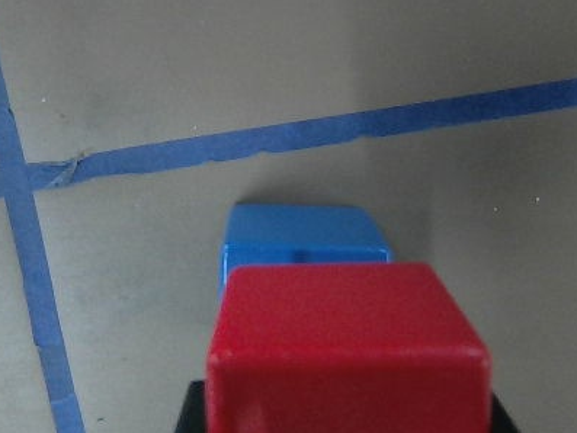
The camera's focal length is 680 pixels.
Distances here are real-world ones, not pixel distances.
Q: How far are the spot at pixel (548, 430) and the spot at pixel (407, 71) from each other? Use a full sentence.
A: Taking depth into account, the spot at pixel (548, 430) and the spot at pixel (407, 71) are 14.8 cm apart.
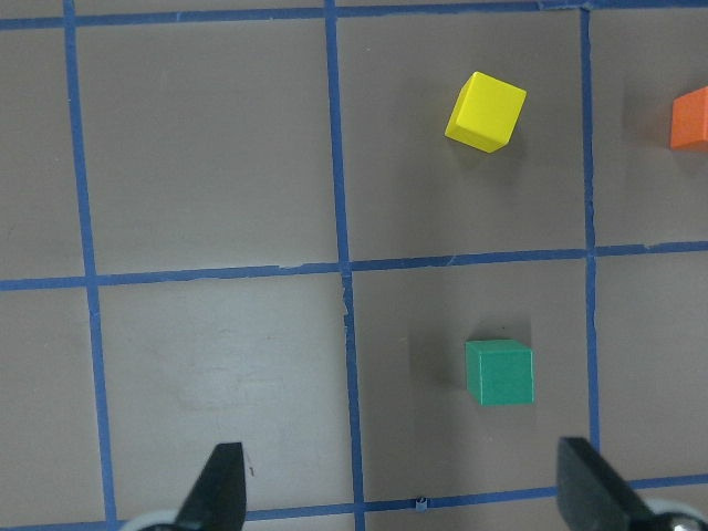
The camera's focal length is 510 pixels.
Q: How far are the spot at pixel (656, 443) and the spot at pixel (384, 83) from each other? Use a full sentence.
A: Taking depth into account, the spot at pixel (656, 443) and the spot at pixel (384, 83) are 44.9 cm apart.
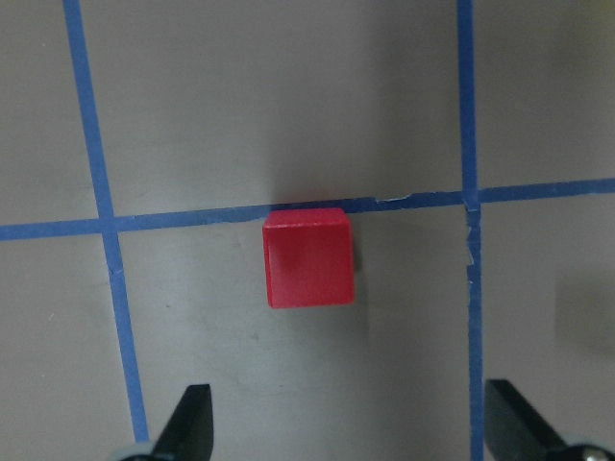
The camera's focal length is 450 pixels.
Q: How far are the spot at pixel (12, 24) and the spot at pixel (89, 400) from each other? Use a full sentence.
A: Taking depth into account, the spot at pixel (12, 24) and the spot at pixel (89, 400) are 24.9 cm apart.
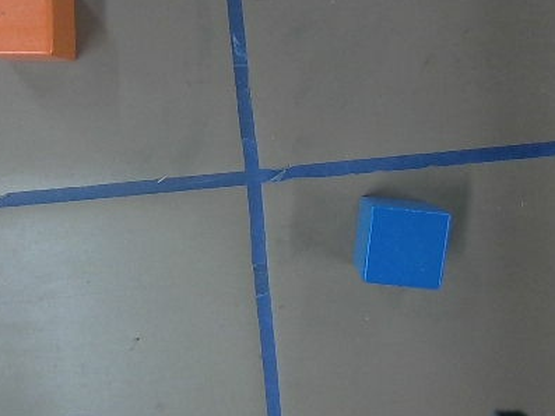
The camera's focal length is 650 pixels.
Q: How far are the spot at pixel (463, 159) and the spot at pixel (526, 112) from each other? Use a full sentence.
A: Taking depth into account, the spot at pixel (463, 159) and the spot at pixel (526, 112) are 5.1 cm apart.
